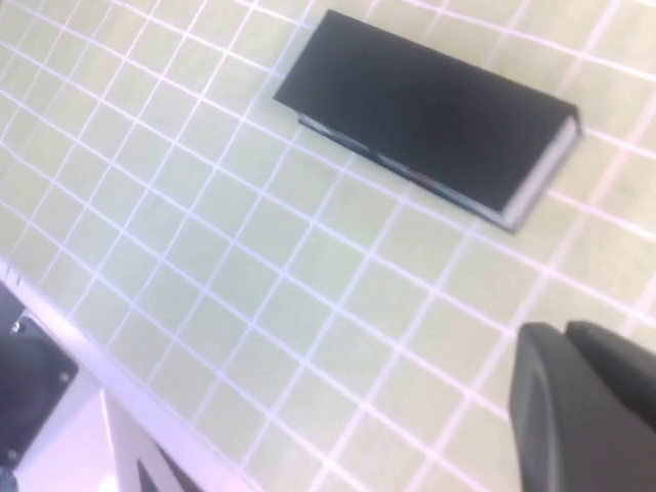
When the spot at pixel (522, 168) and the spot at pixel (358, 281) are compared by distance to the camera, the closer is the spot at pixel (522, 168).
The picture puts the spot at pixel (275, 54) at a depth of 46.4 cm.
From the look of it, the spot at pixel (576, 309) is 33.2 cm from the camera.
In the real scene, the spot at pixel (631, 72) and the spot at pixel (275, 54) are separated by 24.2 cm, point to point.
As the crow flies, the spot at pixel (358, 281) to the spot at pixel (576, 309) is 12.8 cm.
